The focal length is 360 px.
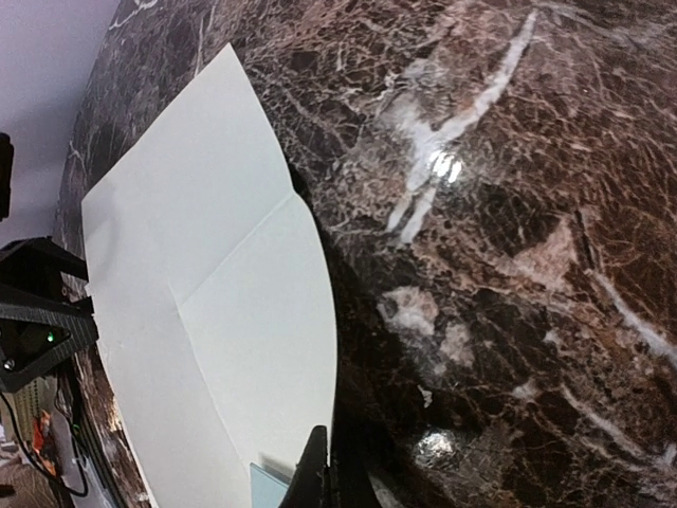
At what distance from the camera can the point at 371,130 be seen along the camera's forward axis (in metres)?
0.097

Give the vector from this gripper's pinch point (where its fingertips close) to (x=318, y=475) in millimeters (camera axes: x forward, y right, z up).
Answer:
(-26, -2, 5)

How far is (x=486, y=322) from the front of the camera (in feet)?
0.249

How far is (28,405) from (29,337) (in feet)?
2.292

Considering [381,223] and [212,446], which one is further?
[212,446]

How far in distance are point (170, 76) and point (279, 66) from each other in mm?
103

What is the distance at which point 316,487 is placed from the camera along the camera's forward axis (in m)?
0.064

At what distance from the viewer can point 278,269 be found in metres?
0.115

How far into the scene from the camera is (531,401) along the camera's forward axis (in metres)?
0.068

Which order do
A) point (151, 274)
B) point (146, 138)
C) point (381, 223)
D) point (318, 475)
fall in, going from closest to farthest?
point (318, 475), point (381, 223), point (151, 274), point (146, 138)

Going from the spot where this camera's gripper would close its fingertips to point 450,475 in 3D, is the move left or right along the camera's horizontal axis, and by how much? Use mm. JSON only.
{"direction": "right", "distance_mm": 31}

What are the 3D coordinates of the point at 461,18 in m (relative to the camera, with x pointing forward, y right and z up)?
(0.079, 0.036, 0.063)

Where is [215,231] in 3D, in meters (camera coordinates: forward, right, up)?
(0.139, -0.045, 0.009)

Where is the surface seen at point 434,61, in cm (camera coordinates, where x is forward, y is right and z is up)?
(8.4, 2.8, 5.1)

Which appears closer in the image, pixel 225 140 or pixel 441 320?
pixel 441 320

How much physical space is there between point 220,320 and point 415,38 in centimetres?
11.8

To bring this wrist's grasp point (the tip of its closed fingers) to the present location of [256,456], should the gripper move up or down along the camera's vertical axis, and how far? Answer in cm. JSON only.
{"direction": "down", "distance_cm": 2.4}

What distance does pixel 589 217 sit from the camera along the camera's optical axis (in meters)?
0.062

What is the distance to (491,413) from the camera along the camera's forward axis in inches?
2.89

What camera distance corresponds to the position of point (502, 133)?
0.243 ft

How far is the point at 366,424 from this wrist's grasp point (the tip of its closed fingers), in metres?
0.011

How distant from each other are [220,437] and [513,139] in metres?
0.149

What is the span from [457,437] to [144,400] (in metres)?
0.173

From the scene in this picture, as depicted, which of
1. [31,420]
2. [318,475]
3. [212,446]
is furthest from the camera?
[31,420]

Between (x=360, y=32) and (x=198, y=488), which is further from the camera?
(x=198, y=488)

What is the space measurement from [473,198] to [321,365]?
0.063m

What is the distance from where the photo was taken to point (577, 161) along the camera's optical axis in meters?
0.063
